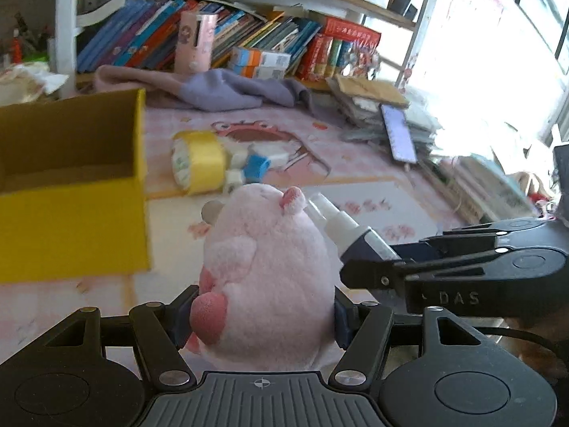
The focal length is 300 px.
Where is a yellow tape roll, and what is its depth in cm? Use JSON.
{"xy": [198, 160], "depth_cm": 34.5}
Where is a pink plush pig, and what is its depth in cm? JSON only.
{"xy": [263, 307], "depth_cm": 10.5}
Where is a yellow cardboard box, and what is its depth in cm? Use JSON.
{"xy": [42, 189], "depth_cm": 18.4}
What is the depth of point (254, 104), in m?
0.656
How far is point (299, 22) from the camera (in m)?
0.724
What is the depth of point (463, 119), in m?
1.225
